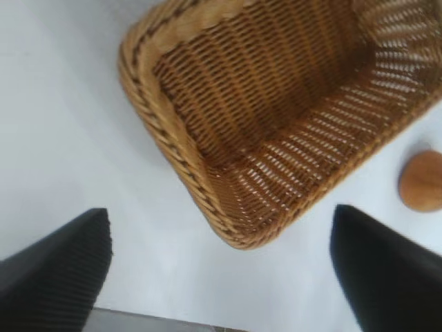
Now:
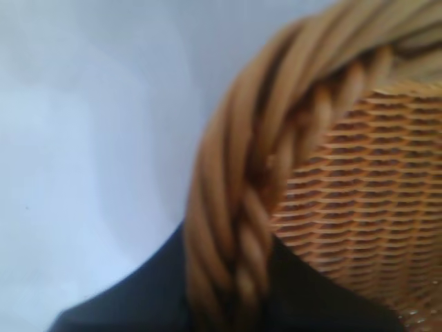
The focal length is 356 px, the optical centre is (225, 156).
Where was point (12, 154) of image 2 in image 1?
[69, 122]
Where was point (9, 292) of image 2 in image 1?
[92, 199]
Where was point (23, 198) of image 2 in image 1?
[83, 144]
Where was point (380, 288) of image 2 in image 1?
[286, 131]
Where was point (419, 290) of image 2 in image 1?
[307, 124]
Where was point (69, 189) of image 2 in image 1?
[104, 132]
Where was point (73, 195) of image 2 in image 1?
[107, 134]
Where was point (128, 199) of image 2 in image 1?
[136, 128]
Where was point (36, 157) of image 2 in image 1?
[81, 119]
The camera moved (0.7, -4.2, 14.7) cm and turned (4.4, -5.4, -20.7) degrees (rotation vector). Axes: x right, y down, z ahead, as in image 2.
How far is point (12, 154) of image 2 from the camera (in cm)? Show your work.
Match in image 1: (69, 122)
Lens distortion: small
With the camera's turn undone = (69, 122) rotated by (-4.4, 5.4, 20.7) degrees = (124, 105)
Disparity in x = 124 - 12 = 112 px
Pixels from centre = 124 - 225 = -101 px
Depth = (focal length · move right - pixels from centre · move ahead) / disparity = (356 · 0.7 - (-101) · 14.7) / 112 = (249.2 - (-1484.7)) / 112 = 1733.9 / 112 = 15.5 cm
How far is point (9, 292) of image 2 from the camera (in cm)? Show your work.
Match in image 1: (92, 199)
Lens distortion: small
With the camera's turn undone = (92, 199) rotated by (-4.4, 5.4, 20.7) degrees = (116, 182)
Disparity in y = 182 - 292 = -110 px
Pixels from centre = 182 - 156 = 26 px
Depth = (focal length · move down - pixels from centre · move ahead) / disparity = (356 · (-4.2) - 26 · 14.7) / (-110) = (-1495.2 - 382.2) / (-110) = -1877.4 / (-110) = 17.1 cm
